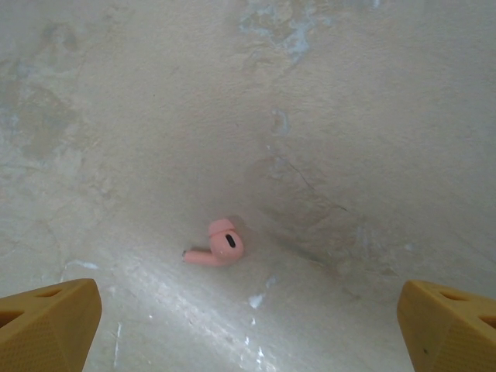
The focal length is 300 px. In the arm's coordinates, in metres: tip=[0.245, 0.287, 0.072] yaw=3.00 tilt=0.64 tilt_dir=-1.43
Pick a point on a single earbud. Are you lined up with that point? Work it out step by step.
Single earbud: at (222, 245)
Spot straight below the gripper: (276, 275)
Gap right in the image ≈ -0.022 m
Gap up in the image ≈ 0.016 m
Image right, in the arm's axes = (cos(yaw), sin(yaw)) = (cos(3.00), sin(3.00)) = (-0.990, 0.141)
Image up, in the arm's axes = (-sin(yaw), cos(yaw)) = (-0.141, -0.990)
Move = gap right × image right + gap up × image up = -0.022 × (-0.990, 0.141) + 0.016 × (-0.141, -0.990) = (0.020, -0.019) m
New position = tip + move = (0.245, 0.287) + (0.020, -0.019) = (0.265, 0.268) m
Length of the move = √(0.020² + (-0.019)²) = 0.028 m
Lined up (within 0.02 m)? 0.028 ≥ 0.02, so no
